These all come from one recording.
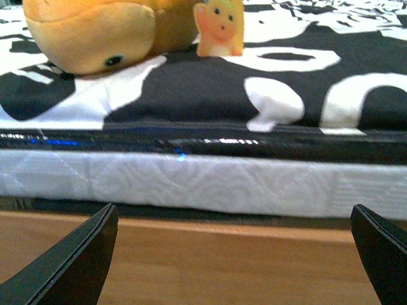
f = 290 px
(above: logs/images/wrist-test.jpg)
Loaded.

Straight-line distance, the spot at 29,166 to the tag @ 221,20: 7.9 inches.
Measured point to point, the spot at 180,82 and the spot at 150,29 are 2.1 inches apart.
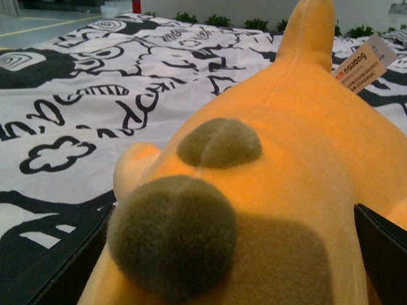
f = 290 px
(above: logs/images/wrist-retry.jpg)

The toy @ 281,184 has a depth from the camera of 3.0 inches.
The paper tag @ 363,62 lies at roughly 7.2 inches from the camera.
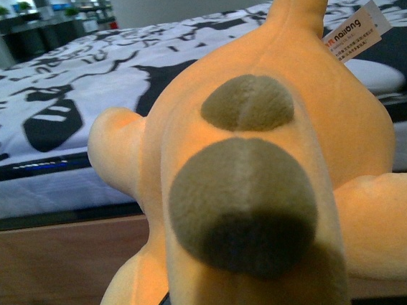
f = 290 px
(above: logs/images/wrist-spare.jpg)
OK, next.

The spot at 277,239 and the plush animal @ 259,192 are 0.5 inches apart.
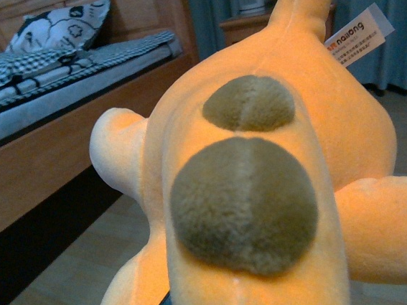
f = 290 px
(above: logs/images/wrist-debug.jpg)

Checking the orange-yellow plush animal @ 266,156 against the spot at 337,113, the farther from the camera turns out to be the spot at 337,113.
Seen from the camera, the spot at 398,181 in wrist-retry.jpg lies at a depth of 5.1 inches.
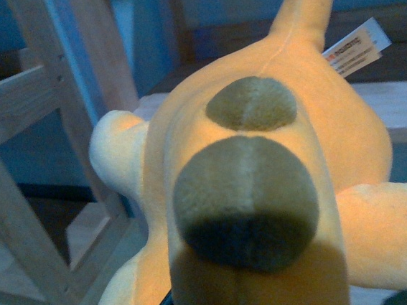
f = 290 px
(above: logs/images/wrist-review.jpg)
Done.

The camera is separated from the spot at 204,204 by 2.4 inches.
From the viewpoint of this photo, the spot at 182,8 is 21.1 inches away.
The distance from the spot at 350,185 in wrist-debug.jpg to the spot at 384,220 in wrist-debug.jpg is 0.6 inches.
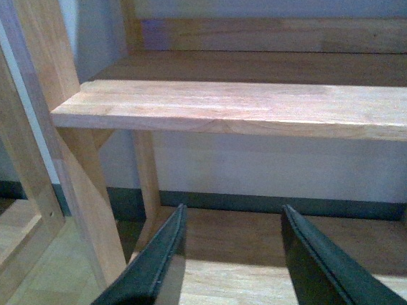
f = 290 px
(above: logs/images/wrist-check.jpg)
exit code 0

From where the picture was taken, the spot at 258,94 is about 13.1 inches away.
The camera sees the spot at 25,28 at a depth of 10.5 inches.
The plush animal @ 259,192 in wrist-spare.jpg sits 2.7 inches from the camera.
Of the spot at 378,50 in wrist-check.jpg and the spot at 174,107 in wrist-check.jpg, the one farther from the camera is the spot at 378,50 in wrist-check.jpg.
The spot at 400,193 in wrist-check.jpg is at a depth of 26.2 inches.
